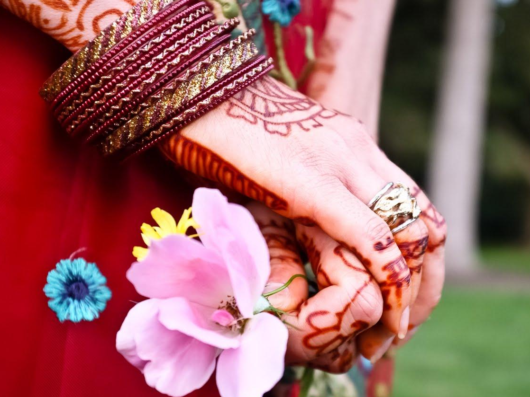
Check the length of the gold glitter bangle @ (182, 92). A rough figure will do.
Answer:
68 millimetres.
Tell me how wide the pink flower @ (206, 308) is. A rough figure will do.
Answer:
67 millimetres.
The ridged gold bangle @ (134, 64) — real length? A rough figure will do.
Answer:
66 millimetres.
I want to know how far the silver ring is from the camera. A rough figure will do.
Answer:
366 millimetres.
